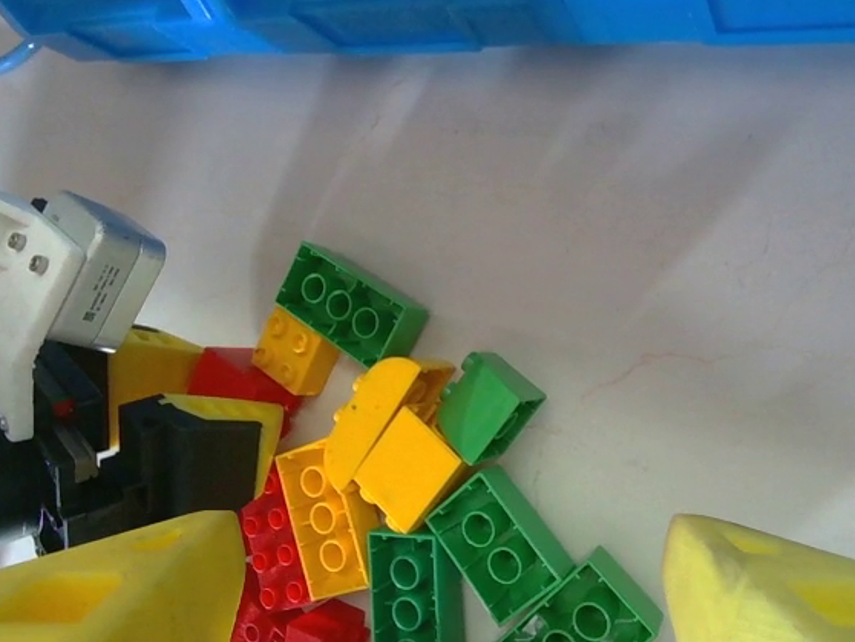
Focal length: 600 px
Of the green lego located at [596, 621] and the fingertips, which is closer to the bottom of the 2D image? the green lego located at [596, 621]
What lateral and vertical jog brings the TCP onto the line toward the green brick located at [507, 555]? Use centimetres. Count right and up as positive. 2.1, -10.7
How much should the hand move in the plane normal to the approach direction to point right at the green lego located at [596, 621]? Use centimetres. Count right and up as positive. 5.1, -11.4
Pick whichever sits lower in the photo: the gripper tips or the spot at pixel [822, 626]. the spot at pixel [822, 626]
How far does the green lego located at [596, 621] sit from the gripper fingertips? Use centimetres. 14.4
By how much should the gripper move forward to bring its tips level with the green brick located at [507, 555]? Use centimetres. 9.6
